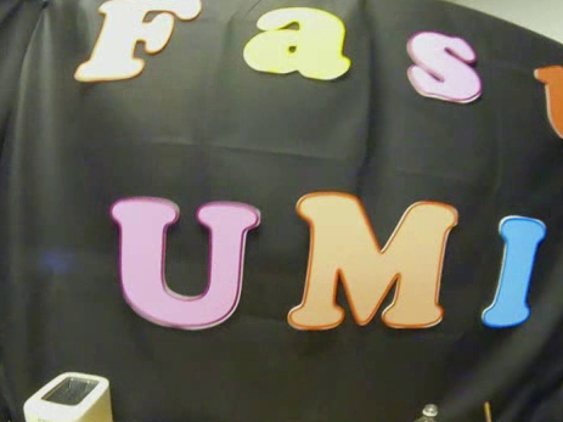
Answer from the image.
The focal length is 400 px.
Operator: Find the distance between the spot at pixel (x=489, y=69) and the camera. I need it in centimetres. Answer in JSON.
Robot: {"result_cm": 78.9}
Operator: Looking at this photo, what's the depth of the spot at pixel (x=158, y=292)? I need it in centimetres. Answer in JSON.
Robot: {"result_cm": 74.7}
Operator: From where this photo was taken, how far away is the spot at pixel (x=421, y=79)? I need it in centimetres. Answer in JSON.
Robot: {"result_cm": 78.3}
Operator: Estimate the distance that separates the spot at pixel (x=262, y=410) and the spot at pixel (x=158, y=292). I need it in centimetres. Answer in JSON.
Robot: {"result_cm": 37.6}
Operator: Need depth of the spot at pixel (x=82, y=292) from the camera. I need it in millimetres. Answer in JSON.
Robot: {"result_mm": 741}
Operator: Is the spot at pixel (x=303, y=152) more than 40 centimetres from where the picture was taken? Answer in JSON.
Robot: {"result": true}
